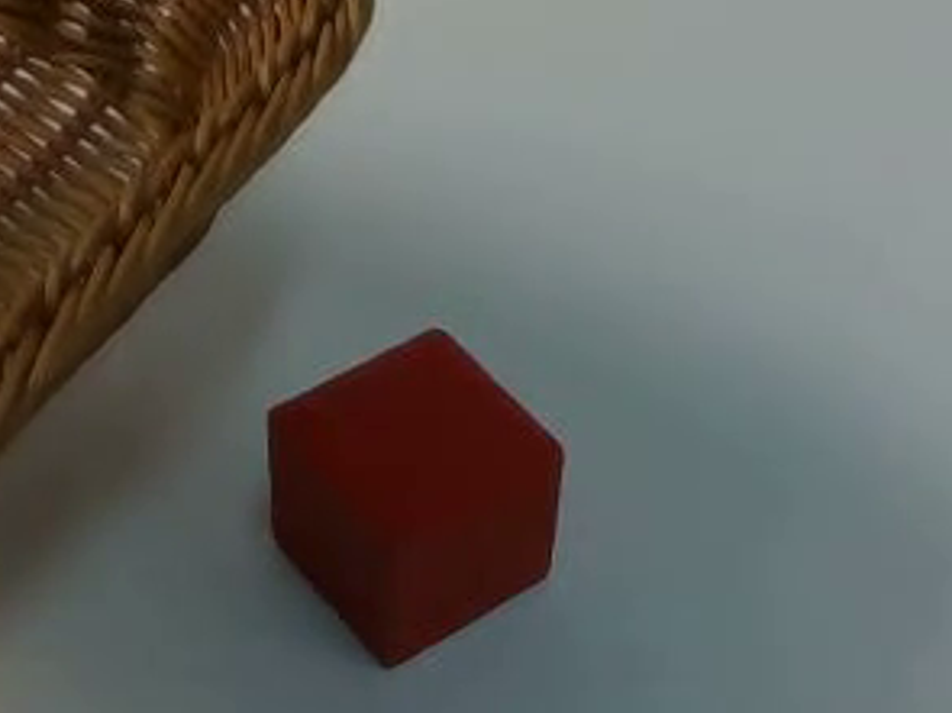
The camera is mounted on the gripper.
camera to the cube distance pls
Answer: 439 mm
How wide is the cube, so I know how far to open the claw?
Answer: 71 mm
